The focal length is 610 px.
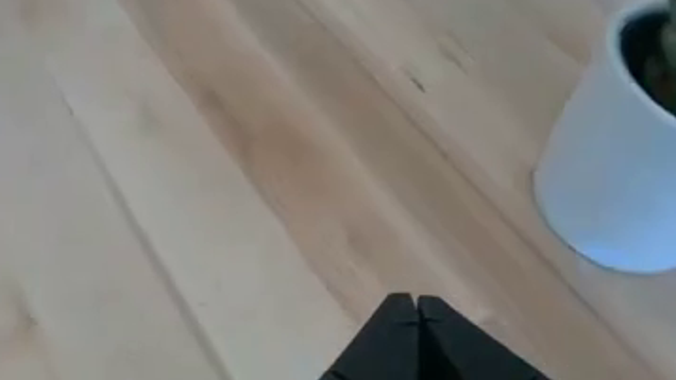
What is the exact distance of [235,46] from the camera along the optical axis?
0.282m

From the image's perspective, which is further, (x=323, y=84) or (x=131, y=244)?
(x=323, y=84)

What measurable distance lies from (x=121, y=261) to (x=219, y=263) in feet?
0.109

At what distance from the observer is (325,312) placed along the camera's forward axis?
8.18 inches

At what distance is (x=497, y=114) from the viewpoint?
272mm

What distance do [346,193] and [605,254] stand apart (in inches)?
3.92

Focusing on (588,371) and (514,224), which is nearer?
(588,371)

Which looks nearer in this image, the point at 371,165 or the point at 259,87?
the point at 371,165

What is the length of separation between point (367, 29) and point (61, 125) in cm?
14.4

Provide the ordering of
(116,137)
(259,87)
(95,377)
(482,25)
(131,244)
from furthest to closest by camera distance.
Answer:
(482,25) > (259,87) > (116,137) > (131,244) > (95,377)

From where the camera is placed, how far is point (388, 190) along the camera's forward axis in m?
0.241

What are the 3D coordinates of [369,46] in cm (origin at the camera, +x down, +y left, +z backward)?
(-6.7, -1.5, -29.1)

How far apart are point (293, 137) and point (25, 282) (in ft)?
0.365

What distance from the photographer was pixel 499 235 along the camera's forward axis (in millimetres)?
233

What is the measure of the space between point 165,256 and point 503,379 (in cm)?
16.5

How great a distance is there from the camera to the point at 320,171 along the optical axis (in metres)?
0.244

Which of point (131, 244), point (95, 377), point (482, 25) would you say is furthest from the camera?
point (482, 25)

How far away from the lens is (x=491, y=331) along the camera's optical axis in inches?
8.21

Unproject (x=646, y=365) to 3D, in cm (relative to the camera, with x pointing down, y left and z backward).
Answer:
(6.1, -10.7, -20.6)

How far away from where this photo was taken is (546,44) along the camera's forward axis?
0.997ft

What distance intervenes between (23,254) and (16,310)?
0.84 inches

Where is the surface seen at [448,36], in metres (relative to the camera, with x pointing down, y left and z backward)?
(-0.074, -0.054, -0.300)

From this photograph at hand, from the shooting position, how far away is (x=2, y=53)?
0.267 metres
